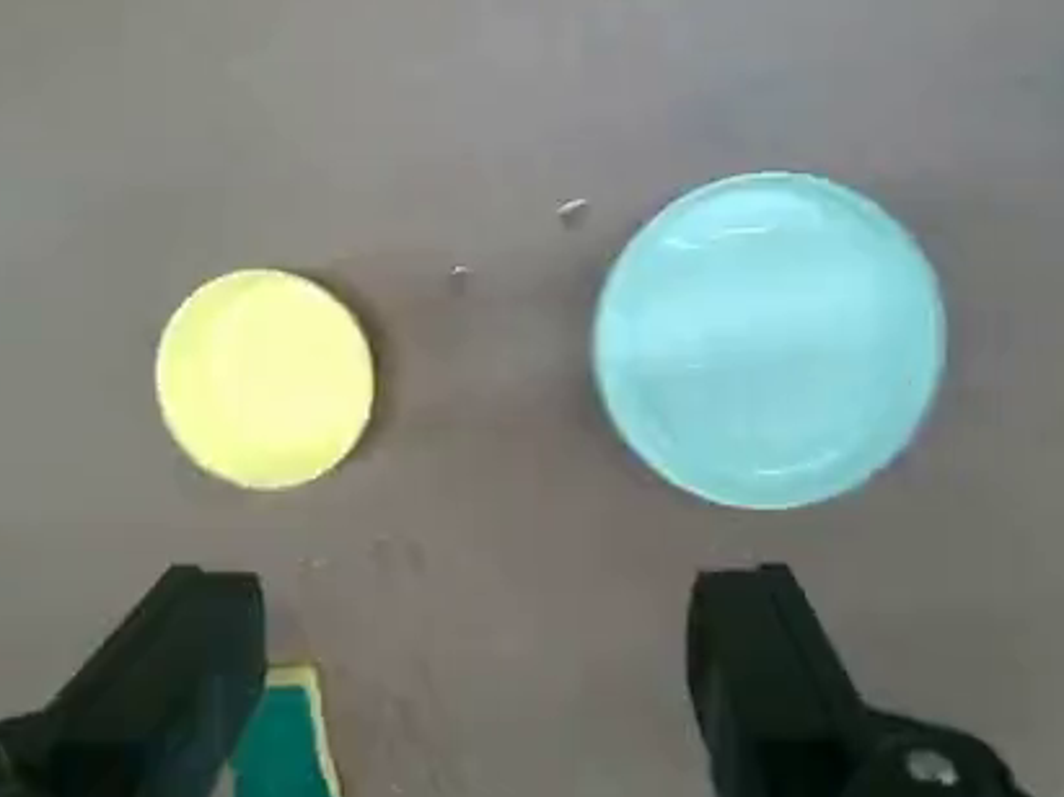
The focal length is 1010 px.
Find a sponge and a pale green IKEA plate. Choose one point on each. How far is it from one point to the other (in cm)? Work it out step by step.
Sponge: at (288, 793), depth ≈ 58.1 cm
Pale green IKEA plate: at (772, 324), depth ≈ 54.9 cm
Difference in the image plane ≈ 38.9 cm
Depth difference = 58.1 − 54.9 = 3.2 cm
Distance = √(difference in the image plane² + depth difference²) = √(38.9² + 3.2²) = 39.0 cm
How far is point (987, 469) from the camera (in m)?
0.552
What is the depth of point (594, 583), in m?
0.580
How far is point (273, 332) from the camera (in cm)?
56.6
